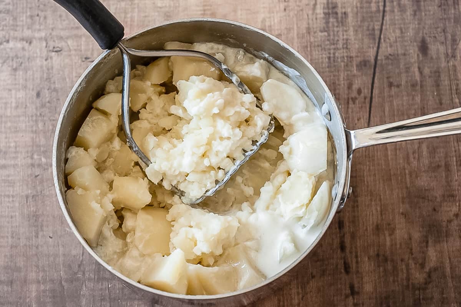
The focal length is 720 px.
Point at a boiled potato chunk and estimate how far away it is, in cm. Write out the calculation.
Pixel: (86, 214)
Endpoints: (76, 190), (97, 243)
Size in pixels = √((97 − 76)² + (243 − 190)²) = 57 px
Real size ≈ 3.7 cm
Distance from the camera = focal length × real size ÷ size in pixels = 720 × 3.7 ÷ 57 = 46.7 cm
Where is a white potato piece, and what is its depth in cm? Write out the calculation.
Pixel: (201, 233)
Endpoints: (166, 217), (233, 244)
Size in pixels = √((233 − 166)² + (244 − 217)²) = 72 px
Real size ≈ 4.7 cm
Distance from the camera = focal length × real size ÷ size in pixels = 720 × 4.7 ÷ 72 = 47.0 cm
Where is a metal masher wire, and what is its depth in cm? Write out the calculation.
Pixel: (219, 67)
Endpoints: (118, 43), (239, 166)
Size in pixels = √((239 − 118)² + (166 − 43)²) = 173 px
Real size ≈ 11.7 cm
Distance from the camera = focal length × real size ÷ size in pixels = 720 × 11.7 ÷ 173 = 48.7 cm
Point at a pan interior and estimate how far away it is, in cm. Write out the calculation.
Pixel: (198, 34)
Endpoints: (62, 110), (332, 97)
Size in pixels = √((332 − 62)² + (110 − 97)²) = 270 px
Real size ≈ 18.5 cm
Distance from the camera = focal length × real size ÷ size in pixels = 720 × 18.5 ÷ 270 = 49.3 cm
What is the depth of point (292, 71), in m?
0.51
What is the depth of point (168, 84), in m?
0.52
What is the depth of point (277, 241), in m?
0.47
